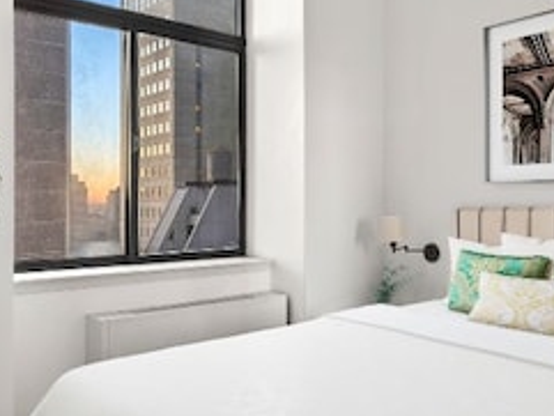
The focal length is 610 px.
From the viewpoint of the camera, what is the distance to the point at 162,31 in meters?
3.62

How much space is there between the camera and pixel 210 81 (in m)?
3.81

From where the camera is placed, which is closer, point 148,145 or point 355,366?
point 355,366

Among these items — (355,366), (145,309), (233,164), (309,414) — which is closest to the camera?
(309,414)

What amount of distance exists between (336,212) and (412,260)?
1.80 feet

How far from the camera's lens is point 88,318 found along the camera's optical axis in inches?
124

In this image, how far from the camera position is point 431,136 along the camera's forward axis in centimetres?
350

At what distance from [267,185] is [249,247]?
0.41 m

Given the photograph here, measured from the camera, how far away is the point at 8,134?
2.65 metres

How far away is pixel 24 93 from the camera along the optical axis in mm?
3329

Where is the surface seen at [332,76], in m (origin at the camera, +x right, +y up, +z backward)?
(0.35, 0.77, -3.62)

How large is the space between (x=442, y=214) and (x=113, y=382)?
2.09 metres

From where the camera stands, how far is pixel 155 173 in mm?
3639

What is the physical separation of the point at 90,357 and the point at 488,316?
1846mm

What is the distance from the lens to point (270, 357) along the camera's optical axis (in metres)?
2.11

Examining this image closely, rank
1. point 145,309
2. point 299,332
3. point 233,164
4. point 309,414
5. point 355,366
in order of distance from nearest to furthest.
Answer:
point 309,414 < point 355,366 < point 299,332 < point 145,309 < point 233,164

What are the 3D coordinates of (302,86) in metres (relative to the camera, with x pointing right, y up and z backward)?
(0.17, 0.69, -3.51)

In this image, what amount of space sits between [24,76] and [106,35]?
46 cm

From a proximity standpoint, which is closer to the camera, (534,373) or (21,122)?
(534,373)

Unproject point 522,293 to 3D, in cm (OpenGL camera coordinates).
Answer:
(96, -33, -223)

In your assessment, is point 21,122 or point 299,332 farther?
point 21,122

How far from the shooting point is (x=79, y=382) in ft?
6.60

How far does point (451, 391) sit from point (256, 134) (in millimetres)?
2475
